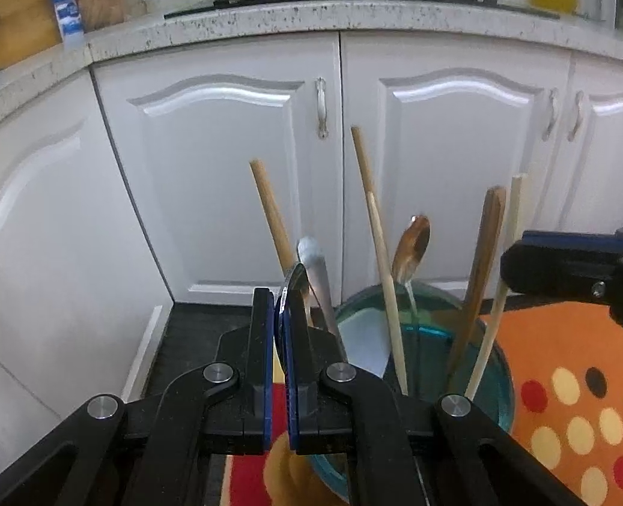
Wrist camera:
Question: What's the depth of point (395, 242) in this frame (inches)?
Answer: 31.5 in.

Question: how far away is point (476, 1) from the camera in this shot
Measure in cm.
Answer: 54.8 cm.

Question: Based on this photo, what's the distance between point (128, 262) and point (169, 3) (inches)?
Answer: 32.1 in.

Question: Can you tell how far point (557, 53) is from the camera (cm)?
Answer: 48.9 cm.

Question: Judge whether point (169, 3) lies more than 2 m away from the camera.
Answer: No.

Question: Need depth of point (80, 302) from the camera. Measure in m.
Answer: 0.555 m.

